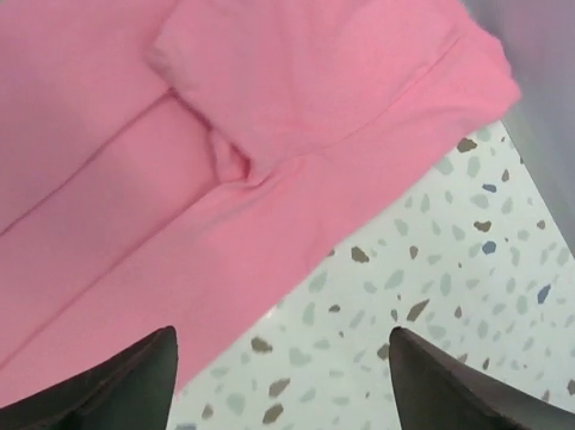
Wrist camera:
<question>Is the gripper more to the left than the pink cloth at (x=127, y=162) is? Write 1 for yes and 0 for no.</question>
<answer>0</answer>
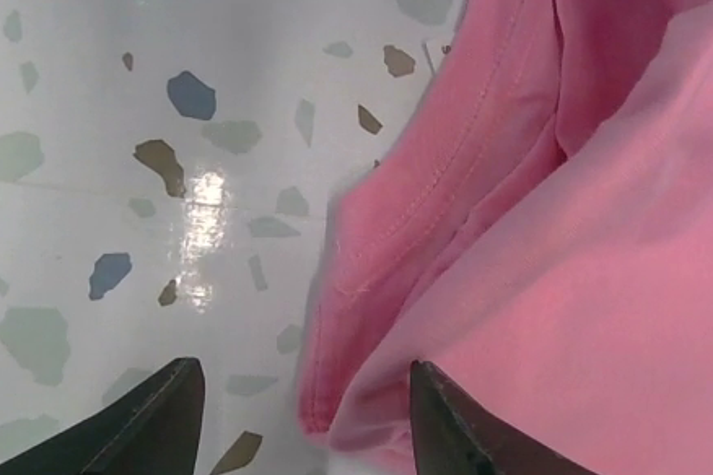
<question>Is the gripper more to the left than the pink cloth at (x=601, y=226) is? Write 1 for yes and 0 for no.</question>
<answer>1</answer>
